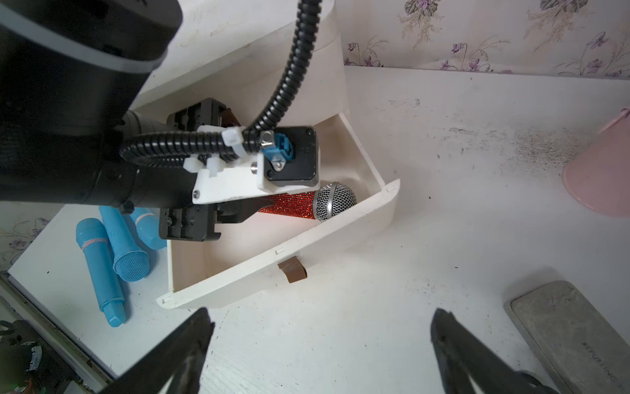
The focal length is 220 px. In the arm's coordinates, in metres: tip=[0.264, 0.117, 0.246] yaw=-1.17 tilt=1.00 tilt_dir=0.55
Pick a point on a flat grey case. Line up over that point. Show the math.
Flat grey case: at (573, 338)
Going straight down, the gripper lands at: (355, 329)
Gap right in the image: about 0.223 m
Gap up in the image: about -0.007 m
Image right, in the arm's axes = (cos(yaw), sin(yaw)) = (cos(-1.17), sin(-1.17)) = (0.390, -0.921)
Image up, in the arm's axes = (-sin(yaw), cos(yaw)) = (0.921, 0.390)
Move = gap right * image right + gap up * image up = 0.223 * (0.390, -0.921) + (-0.007) * (0.921, 0.390) = (0.081, -0.208) m
Goal = tip + move = (0.264, 0.117) + (0.081, -0.208) = (0.345, -0.091) m
Distance to move = sqrt(0.081^2 + (-0.208)^2) = 0.223 m
Already lined up (within 0.02 m)? 0.223 >= 0.02, so no
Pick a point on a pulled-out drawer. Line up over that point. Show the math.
Pulled-out drawer: at (272, 259)
Going straight down, the gripper lands at: (355, 329)
Gap right in the image: about -0.068 m
Gap up in the image: about 0.054 m
Image right, in the arm's axes = (cos(yaw), sin(yaw)) = (cos(-1.17), sin(-1.17)) = (0.390, -0.921)
Image up, in the arm's axes = (-sin(yaw), cos(yaw)) = (0.921, 0.390)
Move = gap right * image right + gap up * image up = -0.068 * (0.390, -0.921) + 0.054 * (0.921, 0.390) = (0.023, 0.084) m
Goal = tip + move = (0.264, 0.117) + (0.023, 0.084) = (0.287, 0.201) m
Distance to move = sqrt(0.023^2 + 0.084^2) = 0.087 m
Already lined up (within 0.02 m)? 0.087 >= 0.02, so no
